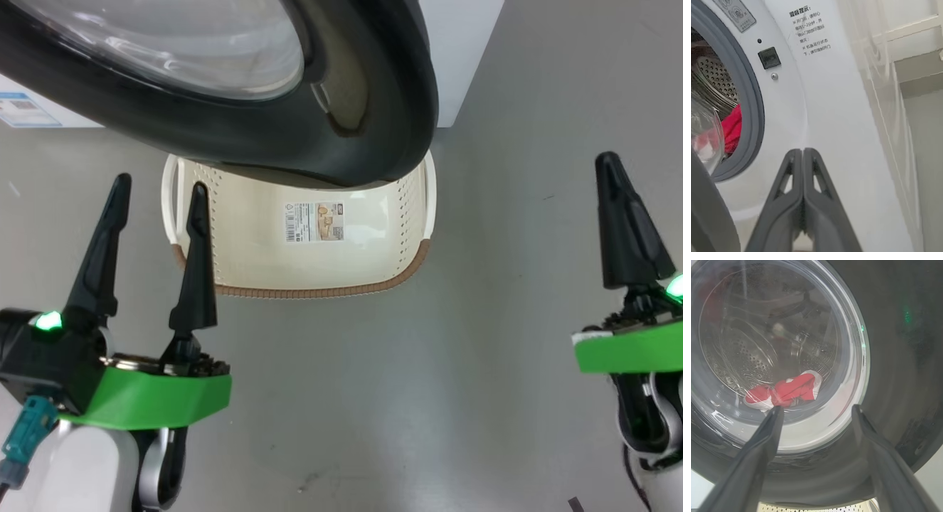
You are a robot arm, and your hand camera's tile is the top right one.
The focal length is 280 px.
With the washing machine at pixel (800, 51) set to zero depth, the spot at (740, 183) sits at 162 mm.
Straight-line distance, the washing machine at pixel (800, 51) to the spot at (900, 223): 274 mm.
The depth at the spot at (929, 73) is 1076 mm.
In camera coordinates, the spot at (923, 182) has a depth of 710 mm.
Measured from the camera, the closer of the spot at (900, 223) and the spot at (872, 87) is the spot at (872, 87).
From the lens, the spot at (791, 127) is about 366 mm away.
The depth of the spot at (833, 155) is 354 mm.
